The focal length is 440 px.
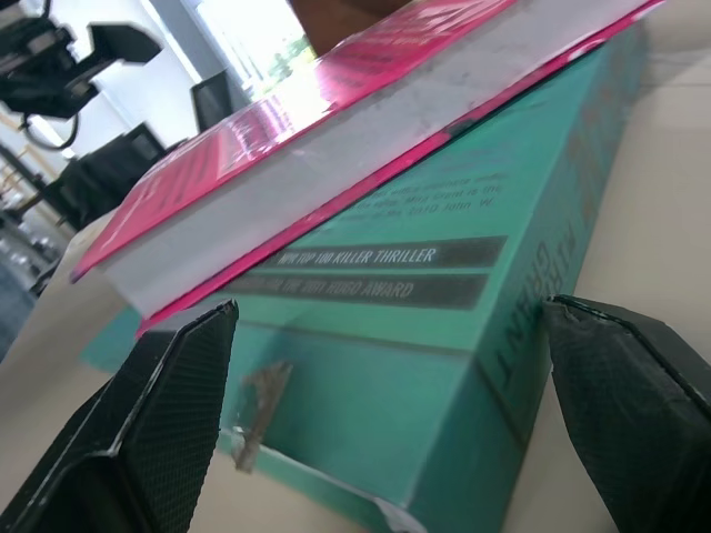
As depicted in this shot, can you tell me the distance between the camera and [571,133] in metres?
0.126

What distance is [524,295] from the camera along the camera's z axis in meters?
0.096

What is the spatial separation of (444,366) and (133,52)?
0.347 meters

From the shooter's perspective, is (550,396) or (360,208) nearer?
(550,396)

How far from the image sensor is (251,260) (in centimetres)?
16.6

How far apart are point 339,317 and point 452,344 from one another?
0.036m

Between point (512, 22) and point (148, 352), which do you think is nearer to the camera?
point (148, 352)

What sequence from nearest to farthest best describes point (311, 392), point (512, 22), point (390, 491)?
point (390, 491) < point (311, 392) < point (512, 22)

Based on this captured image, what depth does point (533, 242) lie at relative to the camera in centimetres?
10.0

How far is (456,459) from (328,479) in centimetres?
2.3

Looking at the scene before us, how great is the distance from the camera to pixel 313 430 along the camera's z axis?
86 millimetres

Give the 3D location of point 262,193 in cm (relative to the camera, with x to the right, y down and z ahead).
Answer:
(-3.2, -2.6, 16.0)

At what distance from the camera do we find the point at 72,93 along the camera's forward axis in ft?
1.093

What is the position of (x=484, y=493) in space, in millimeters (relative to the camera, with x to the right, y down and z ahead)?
(25, 42, 80)

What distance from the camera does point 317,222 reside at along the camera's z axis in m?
0.166

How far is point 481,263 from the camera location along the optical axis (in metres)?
0.096

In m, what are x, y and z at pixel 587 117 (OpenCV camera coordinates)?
(0.075, -0.048, 0.138)

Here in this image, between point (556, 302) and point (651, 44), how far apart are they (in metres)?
0.195

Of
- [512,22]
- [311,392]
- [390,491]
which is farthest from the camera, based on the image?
[512,22]

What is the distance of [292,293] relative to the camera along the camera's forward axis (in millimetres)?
137

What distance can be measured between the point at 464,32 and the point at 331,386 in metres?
0.132

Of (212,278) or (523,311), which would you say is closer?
(523,311)

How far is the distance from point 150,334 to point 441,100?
0.435ft
